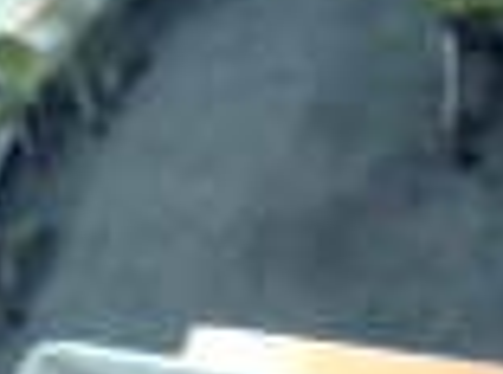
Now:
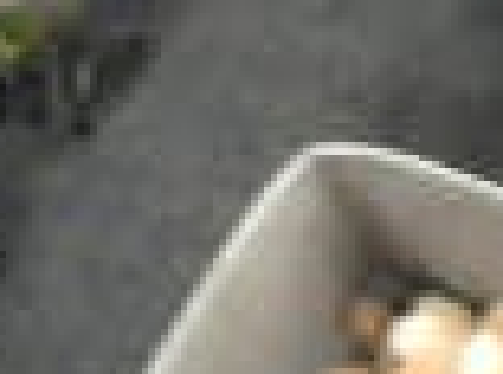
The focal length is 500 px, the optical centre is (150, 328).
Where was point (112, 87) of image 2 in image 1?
[35, 276]
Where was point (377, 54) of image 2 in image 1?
[236, 193]
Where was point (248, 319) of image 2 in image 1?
out of view
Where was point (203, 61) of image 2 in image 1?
[101, 236]
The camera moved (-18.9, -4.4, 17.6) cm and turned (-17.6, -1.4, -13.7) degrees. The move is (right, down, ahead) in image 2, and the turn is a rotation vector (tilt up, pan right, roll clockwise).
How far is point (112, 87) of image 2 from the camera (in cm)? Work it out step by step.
In image 1: (35, 276)
Lens distortion: too large to triangulate
Estimated depth: about 208.1 cm
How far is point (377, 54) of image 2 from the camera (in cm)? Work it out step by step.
In image 1: (236, 193)
Lens distortion: too large to triangulate
Estimated depth: about 136.5 cm
